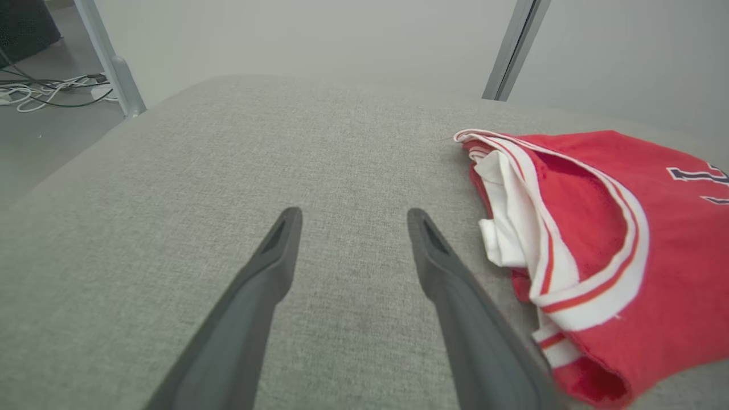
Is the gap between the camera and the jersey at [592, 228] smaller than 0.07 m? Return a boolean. false
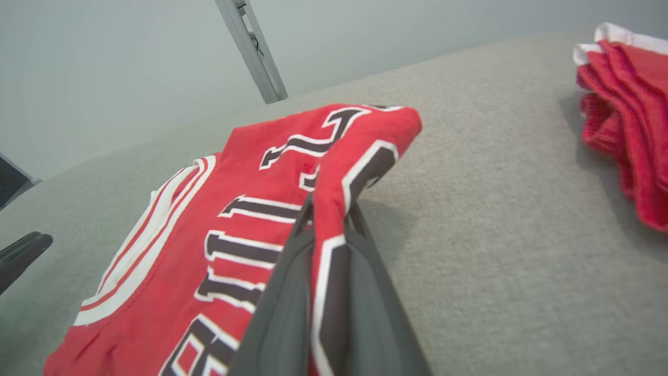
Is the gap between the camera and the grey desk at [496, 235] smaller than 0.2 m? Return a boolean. true
